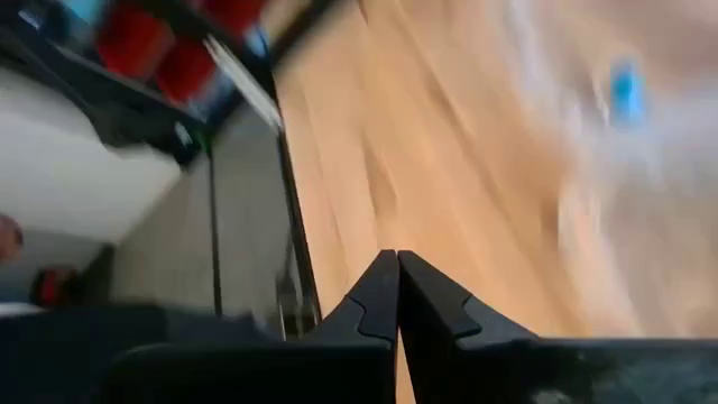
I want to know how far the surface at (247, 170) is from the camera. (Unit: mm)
About 610 millimeters.
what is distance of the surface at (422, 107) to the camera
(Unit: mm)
About 400 millimeters.
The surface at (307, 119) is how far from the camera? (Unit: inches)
About 21.1 inches.
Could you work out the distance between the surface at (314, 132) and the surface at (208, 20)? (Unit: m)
About 0.223 meters.
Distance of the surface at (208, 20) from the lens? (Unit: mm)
About 517 millimeters.
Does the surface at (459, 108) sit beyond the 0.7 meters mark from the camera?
No.
